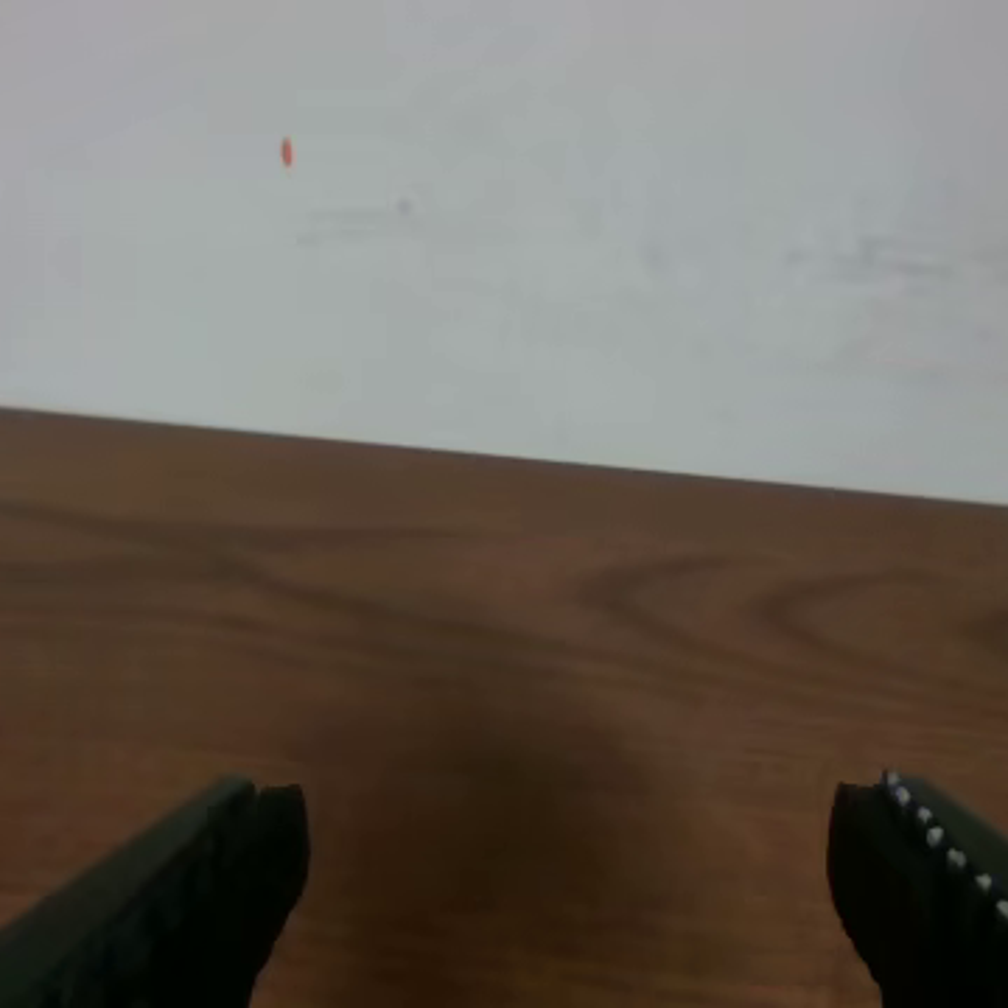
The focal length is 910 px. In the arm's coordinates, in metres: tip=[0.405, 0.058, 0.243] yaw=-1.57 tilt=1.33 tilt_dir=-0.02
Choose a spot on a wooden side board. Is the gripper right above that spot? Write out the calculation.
Wooden side board: pixel (26, 617)
Where the gripper would land: below the image
Offset right in the image ≈ -0.237 m
Offset up in the image ≈ 0.241 m
Image right, in the arm's axes = (cos(yaw), sin(yaw)) = (cos(-1.57), sin(-1.57)) = (0.001, -1.000)
Image up, in the arm's axes = (-sin(yaw), cos(yaw)) = (1.000, 0.001)
Move = offset right * image right + offset up * image up = -0.237 * (0.001, -1.000) + 0.241 * (1.000, 0.001) = (0.241, 0.237) m
New position = tip + move = (0.405, 0.058) + (0.241, 0.237) = (0.646, 0.295) m
Distance to move = sqrt(0.241^2 + 0.237^2) = 0.338 m
Lined up (within 0.02 m)? 0.338 >= 0.02, so no
